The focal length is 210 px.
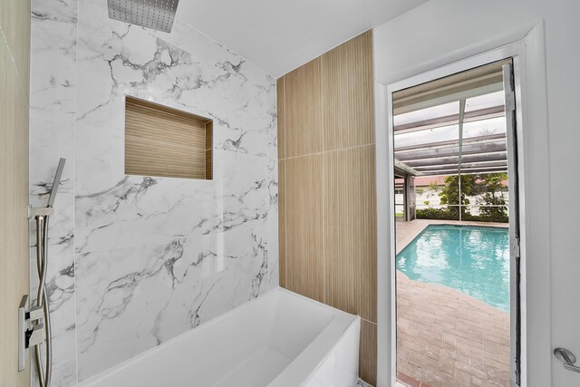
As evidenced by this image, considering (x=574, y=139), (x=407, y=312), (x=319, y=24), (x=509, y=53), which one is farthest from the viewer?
(x=407, y=312)

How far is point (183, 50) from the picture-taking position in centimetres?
146

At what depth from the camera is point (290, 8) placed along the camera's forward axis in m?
1.37

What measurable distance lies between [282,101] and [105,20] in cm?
136

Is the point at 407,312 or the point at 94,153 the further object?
the point at 407,312

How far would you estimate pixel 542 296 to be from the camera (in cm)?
97

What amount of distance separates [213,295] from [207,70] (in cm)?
173

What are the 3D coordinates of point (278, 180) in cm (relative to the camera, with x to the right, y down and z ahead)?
(-12, -13, 217)

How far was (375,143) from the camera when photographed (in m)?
1.52

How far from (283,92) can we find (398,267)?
190cm

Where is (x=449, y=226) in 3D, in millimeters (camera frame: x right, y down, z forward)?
(2101, 431, 2742)

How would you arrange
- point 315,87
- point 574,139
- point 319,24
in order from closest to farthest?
point 574,139 < point 319,24 < point 315,87

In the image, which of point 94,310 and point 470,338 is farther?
point 470,338

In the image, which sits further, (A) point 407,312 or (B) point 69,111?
(A) point 407,312

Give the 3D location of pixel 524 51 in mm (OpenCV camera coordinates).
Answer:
(1162, -706, 1029)

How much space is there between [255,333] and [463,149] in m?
2.38

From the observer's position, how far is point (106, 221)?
1.15 meters

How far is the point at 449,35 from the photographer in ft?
3.98

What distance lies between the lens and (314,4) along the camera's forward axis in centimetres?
134

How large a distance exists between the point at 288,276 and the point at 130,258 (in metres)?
1.34

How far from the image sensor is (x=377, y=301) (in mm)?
1490

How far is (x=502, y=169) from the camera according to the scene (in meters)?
1.17

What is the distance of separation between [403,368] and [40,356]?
2.32 meters
